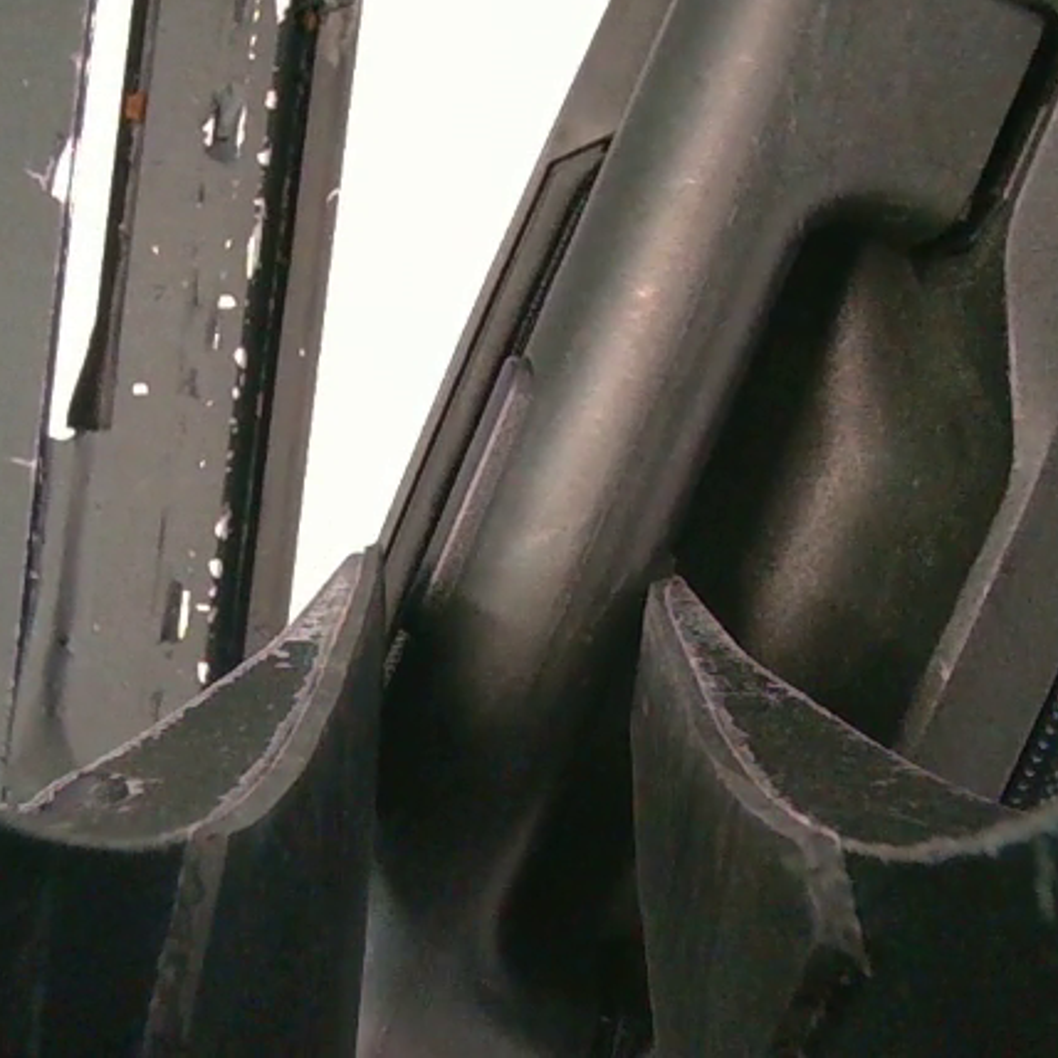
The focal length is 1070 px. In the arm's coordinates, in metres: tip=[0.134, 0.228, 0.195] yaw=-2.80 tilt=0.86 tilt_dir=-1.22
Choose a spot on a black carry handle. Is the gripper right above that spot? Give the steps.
Black carry handle: at (700, 292)
Going straight down, the gripper lands at: (509, 585)
Error right in the image ≈ 0.024 m
Error up in the image ≈ 0.039 m
Image right, in the arm's axes = (cos(yaw), sin(yaw)) = (cos(-2.80), sin(-2.80)) = (-0.942, -0.335)
Image up, in the arm's axes = (-sin(yaw), cos(yaw)) = (0.335, -0.942)
Move = error right · image right + error up · image up = 0.024 · (-0.942, -0.335) + 0.039 · (0.335, -0.942) = (-0.010, -0.045) m
Target = tip + move = (0.134, 0.228) + (-0.010, -0.045) = (0.124, 0.183) m
Distance to move = √((-0.010)² + (-0.045)²) = 0.046 m
Lined up (within 0.02 m)? 0.046 ≥ 0.02, so no
